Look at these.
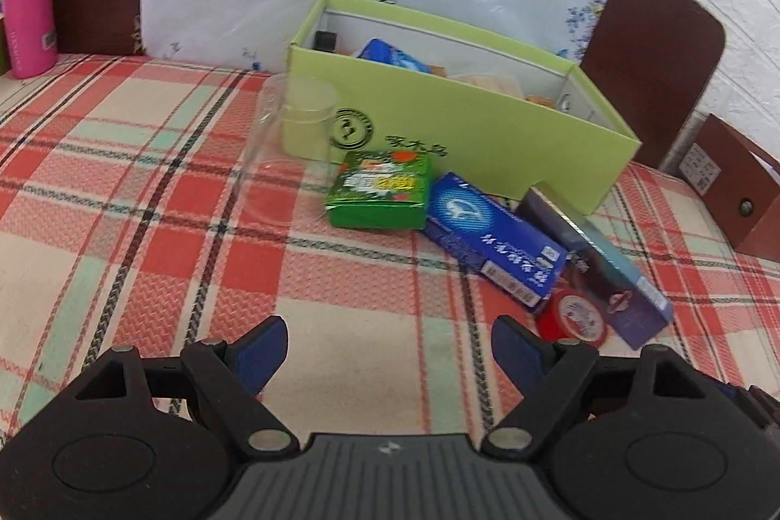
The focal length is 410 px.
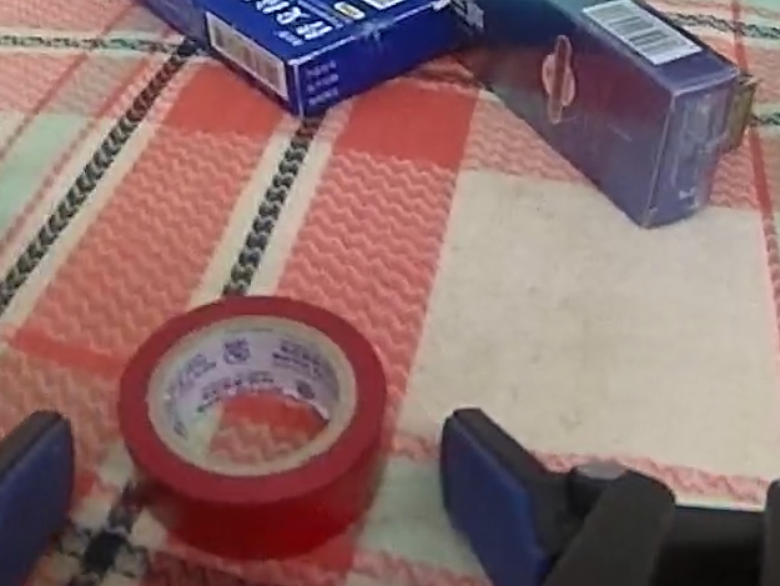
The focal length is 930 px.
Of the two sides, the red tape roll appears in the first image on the right.
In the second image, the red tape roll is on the left.
